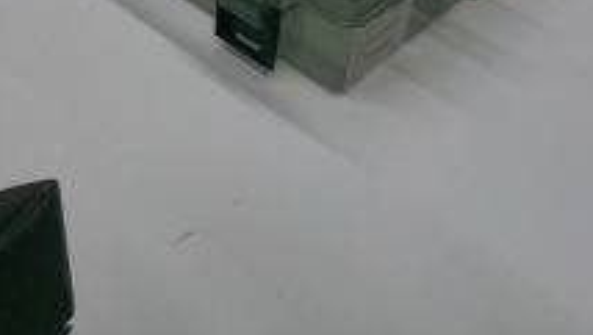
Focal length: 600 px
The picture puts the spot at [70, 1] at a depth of 9 in.
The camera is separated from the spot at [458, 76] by 9 in.
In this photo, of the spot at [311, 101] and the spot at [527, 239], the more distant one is the spot at [311, 101].
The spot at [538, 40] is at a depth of 9 in.
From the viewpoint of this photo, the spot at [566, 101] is 9 in away.
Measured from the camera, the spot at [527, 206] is 7 in away.
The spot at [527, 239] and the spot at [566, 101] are 3 in apart.
